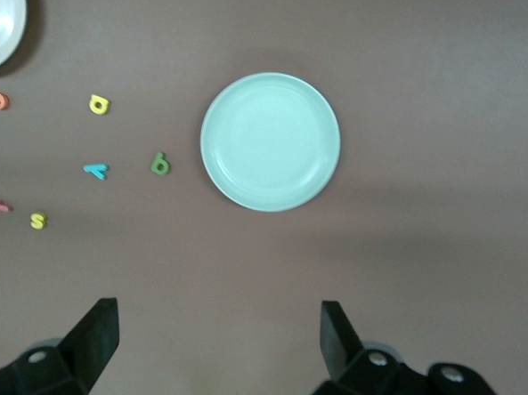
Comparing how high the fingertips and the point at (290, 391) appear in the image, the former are higher.
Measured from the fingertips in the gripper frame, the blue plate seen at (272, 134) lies 5.4 cm right, 9.0 cm up and 36.0 cm forward.
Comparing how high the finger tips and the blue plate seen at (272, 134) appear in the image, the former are lower.
